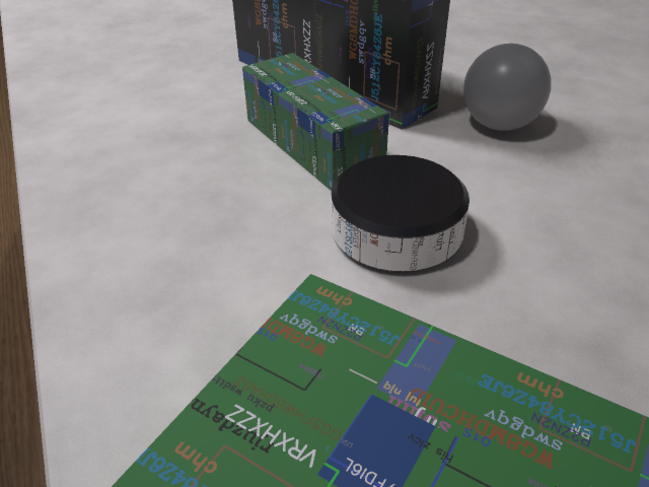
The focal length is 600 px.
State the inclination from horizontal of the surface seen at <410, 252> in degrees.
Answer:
Roughly 90 degrees.
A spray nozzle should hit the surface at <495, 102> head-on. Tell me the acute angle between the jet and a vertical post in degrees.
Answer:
Roughly 87 degrees.
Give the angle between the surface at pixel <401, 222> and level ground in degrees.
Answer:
Roughly 2 degrees.
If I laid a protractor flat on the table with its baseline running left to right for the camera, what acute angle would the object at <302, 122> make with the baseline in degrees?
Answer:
Roughly 56 degrees.
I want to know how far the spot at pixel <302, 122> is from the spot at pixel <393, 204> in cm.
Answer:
Roughly 11 cm.
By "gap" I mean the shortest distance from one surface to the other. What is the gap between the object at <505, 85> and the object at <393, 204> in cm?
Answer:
Roughly 9 cm.
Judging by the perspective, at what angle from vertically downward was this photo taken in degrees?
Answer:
Roughly 50 degrees.
